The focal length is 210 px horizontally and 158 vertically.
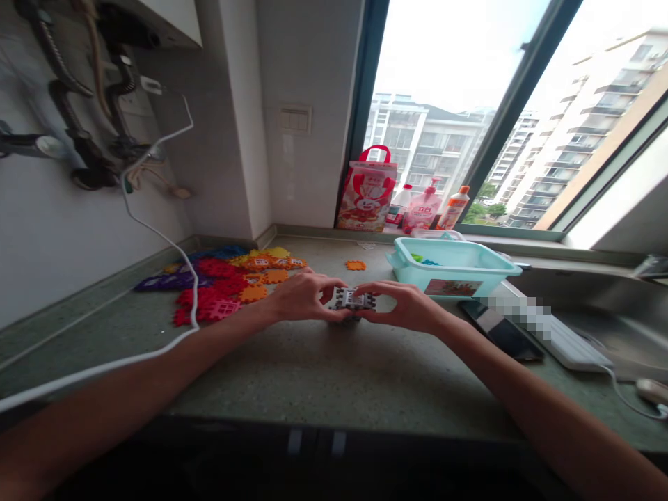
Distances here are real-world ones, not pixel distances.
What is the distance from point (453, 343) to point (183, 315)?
0.45m

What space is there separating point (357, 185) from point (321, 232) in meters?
0.27

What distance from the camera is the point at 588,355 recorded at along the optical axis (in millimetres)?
343

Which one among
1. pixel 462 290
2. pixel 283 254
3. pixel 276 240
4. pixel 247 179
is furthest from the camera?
pixel 276 240

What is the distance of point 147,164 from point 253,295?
1.313 ft

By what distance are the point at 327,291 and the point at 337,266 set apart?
0.21 meters

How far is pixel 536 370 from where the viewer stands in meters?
0.34

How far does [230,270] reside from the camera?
0.53 metres

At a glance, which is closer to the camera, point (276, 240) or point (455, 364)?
point (455, 364)

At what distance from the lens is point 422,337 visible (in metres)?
0.38

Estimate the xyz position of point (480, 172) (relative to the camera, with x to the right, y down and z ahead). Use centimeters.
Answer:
(49.2, -34.8, 70.7)

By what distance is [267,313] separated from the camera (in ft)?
1.03

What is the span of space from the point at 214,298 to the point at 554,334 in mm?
633

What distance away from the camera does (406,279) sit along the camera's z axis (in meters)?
0.48

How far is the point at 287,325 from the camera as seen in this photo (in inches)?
15.24

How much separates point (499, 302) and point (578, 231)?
67.6cm

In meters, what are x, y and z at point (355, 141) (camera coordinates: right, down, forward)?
(0.067, -0.455, 0.670)

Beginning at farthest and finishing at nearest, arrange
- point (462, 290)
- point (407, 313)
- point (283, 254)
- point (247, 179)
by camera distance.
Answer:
point (283, 254)
point (247, 179)
point (462, 290)
point (407, 313)

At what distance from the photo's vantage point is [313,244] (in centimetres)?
71.8

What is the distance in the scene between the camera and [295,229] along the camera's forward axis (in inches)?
31.24

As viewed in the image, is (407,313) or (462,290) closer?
(407,313)

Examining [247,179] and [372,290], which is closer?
[372,290]

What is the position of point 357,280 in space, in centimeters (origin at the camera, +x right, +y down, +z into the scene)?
(6.0, 9.9, 54.5)
